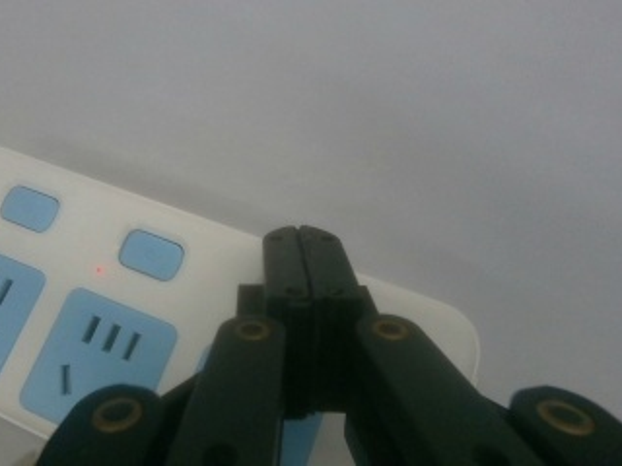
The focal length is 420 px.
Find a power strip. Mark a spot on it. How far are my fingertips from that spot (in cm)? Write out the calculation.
Where the fingertips would meet: at (293, 257), depth ≈ 11.2 cm
Power strip: at (55, 294), depth ≈ 11.9 cm
Ahead = object depth - fingertip depth = 11.9 - 11.2 = 0.7 cm
Right of the fingertips ≈ -6.6 cm
Down from the fingertips ≈ 1.1 cm
Straight-line distance = √(ahead² + right² + down²) = √(0.7² + (-6.6)² + 1.1²) = 6.7 cm
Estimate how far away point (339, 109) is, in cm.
16.1
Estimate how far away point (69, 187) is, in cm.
12.8
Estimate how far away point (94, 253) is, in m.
0.121
